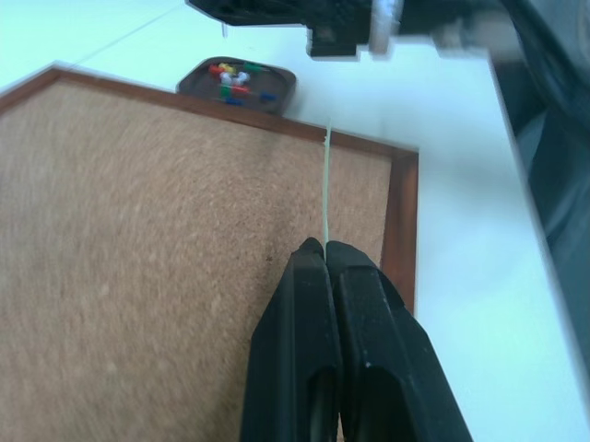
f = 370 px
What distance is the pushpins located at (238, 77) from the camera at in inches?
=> ~12.6 inches.
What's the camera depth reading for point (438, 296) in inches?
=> ~7.4 inches.
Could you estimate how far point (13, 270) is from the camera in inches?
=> ~6.4 inches.
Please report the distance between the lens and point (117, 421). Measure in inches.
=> ~5.0 inches.
